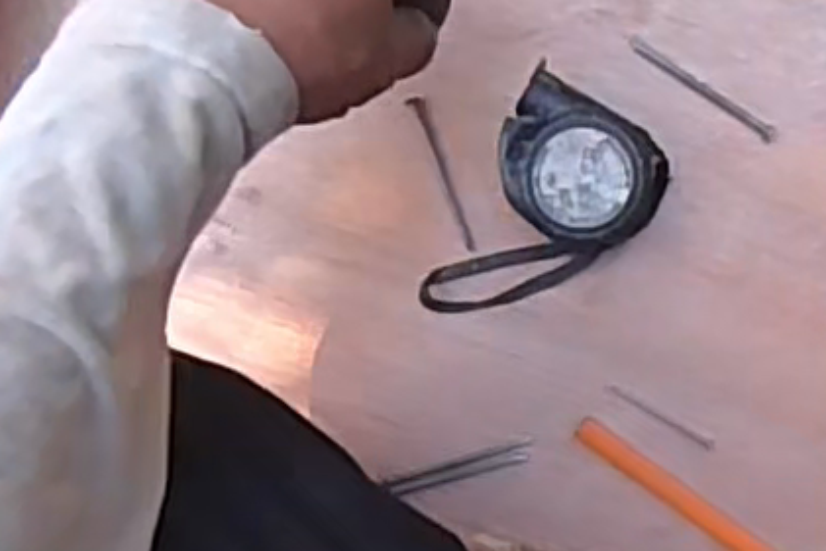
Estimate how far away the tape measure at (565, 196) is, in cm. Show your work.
Endpoints: (576, 88), (443, 313)
Actual span ≈ 11.1 cm
Span in the image = √((576 - 443)² + (313 - 88)²) = 261 px
Focal length ≈ 1220 px
Depth = focal length · actual span / span in the image = 1220 · 11.1 / 261 = 51.9 cm
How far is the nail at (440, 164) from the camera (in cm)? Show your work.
Endpoints: (413, 96), (476, 248)
Actual span ≈ 7.2 cm
Span in the image = √((476 - 413)² + (248 - 96)²) = 165 px
Depth = focal length · actual span / span in the image = 1220 · 7.2 / 165 = 53.2 cm
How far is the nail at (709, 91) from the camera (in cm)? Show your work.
Endpoints: (629, 40), (775, 138)
Actual span ≈ 7.6 cm
Span in the image = √((775 - 629)² + (138 - 40)²) = 176 px
Depth = focal length · actual span / span in the image = 1220 · 7.6 / 176 = 52.7 cm
